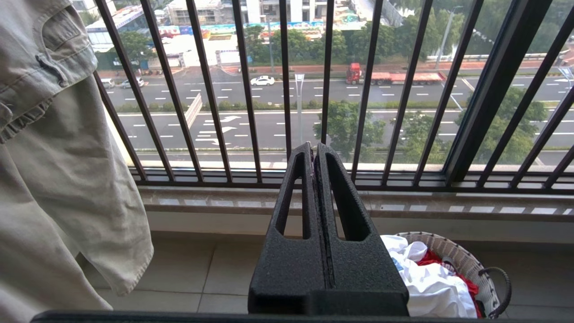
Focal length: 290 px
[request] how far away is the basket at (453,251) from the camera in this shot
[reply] The basket at (453,251) sits about 94 cm away.
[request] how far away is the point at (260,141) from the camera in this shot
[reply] The point at (260,141) sits about 112 cm away.
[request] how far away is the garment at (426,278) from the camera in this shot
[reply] The garment at (426,278) sits about 78 cm away.
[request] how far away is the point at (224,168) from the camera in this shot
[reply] The point at (224,168) sits about 122 cm away.
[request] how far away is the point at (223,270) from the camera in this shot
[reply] The point at (223,270) sits about 123 cm away.
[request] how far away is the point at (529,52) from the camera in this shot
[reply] The point at (529,52) sits about 83 cm away.
